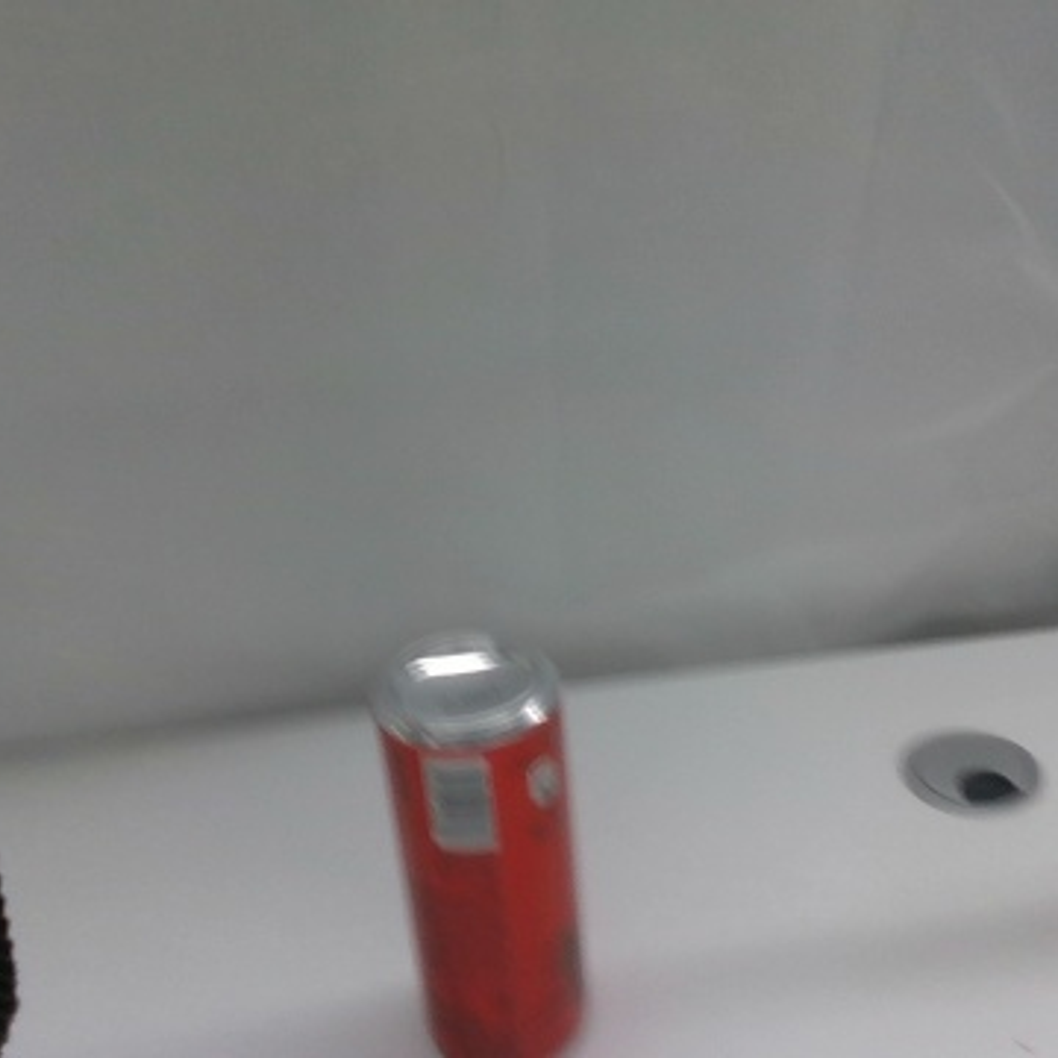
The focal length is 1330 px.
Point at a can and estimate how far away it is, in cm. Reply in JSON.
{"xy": [468, 703], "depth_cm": 37.2}
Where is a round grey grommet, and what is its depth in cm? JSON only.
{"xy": [971, 774], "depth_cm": 54.3}
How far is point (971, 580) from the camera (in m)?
0.672
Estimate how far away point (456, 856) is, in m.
0.378
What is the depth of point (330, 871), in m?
0.537
